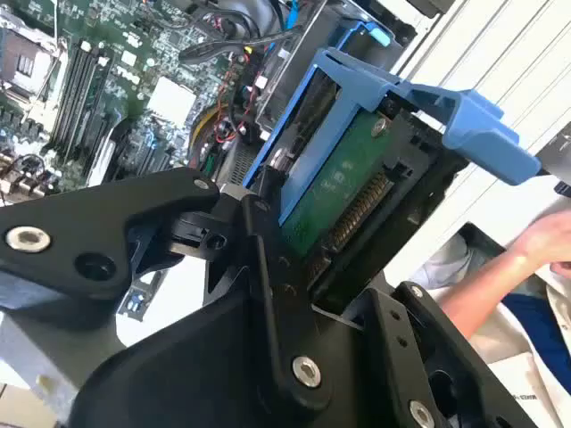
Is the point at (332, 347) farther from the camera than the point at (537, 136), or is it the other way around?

The point at (537, 136).

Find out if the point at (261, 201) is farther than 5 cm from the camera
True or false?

True.

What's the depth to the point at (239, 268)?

About 9.9 cm from the camera.

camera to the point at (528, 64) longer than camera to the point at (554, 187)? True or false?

False.

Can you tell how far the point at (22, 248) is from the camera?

Around 6.3 cm.

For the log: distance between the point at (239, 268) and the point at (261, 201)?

The distance is about 2.9 cm.

